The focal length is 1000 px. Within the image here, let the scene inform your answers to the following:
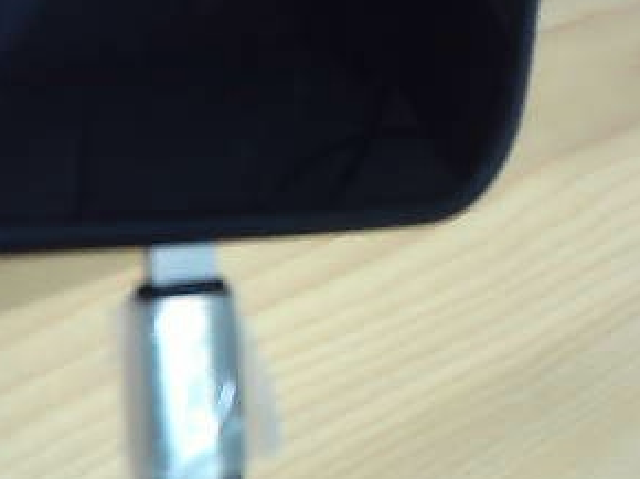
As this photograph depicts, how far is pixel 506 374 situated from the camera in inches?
10.02

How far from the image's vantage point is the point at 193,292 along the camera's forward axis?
0.267ft

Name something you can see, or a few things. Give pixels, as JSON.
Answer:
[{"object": "charging port", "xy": [182, 257]}]

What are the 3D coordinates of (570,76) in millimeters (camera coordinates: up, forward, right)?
(51, 324, 79)

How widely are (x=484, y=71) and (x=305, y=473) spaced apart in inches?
4.93

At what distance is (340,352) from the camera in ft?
0.733

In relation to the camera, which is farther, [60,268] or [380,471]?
[380,471]

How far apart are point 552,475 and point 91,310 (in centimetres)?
12.8

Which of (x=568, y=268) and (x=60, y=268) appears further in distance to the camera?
(x=568, y=268)

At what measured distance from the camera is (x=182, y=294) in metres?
0.081

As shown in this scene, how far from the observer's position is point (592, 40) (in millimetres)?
340

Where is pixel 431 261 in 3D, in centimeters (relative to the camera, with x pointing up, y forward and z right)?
(-0.6, 25.3, 2.8)

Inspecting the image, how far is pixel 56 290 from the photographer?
0.613 ft

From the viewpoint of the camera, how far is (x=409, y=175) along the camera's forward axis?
0.097m

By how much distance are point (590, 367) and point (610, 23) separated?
0.134 meters

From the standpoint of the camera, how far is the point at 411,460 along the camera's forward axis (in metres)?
0.224
